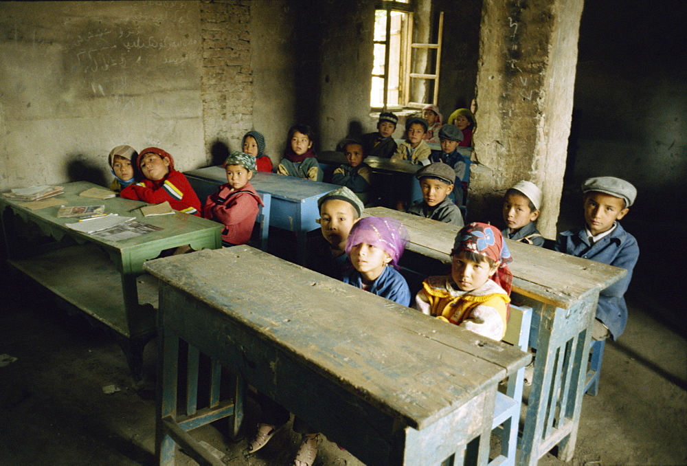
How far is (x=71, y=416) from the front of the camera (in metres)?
2.86

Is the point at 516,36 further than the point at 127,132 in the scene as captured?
No

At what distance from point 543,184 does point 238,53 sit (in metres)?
4.26

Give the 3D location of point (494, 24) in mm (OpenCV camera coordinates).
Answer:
(982, -1352, 3252)

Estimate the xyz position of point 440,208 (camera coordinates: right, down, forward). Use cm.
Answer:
(69, -17, 360)

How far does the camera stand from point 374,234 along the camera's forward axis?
2.24 metres

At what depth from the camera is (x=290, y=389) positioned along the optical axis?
5.72ft

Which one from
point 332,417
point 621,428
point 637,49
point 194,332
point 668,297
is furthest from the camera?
point 637,49

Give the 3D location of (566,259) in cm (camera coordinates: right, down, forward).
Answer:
(110, 13, 246)

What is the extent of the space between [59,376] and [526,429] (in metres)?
2.82

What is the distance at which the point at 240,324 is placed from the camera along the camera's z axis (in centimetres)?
182

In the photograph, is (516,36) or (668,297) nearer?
(516,36)

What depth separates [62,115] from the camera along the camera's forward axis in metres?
4.75

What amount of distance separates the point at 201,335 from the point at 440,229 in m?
1.51

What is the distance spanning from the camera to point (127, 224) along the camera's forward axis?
3.30 metres

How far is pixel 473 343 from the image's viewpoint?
1.66 metres

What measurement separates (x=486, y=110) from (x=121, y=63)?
3754 millimetres

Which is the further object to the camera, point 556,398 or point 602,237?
point 602,237

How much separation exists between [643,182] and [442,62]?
13.0 ft

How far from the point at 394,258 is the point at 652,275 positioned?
388 cm

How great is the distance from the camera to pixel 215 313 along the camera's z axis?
202cm

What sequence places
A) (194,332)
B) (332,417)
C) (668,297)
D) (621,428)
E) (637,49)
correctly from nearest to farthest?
(332,417) → (194,332) → (621,428) → (668,297) → (637,49)

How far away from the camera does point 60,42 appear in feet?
15.2
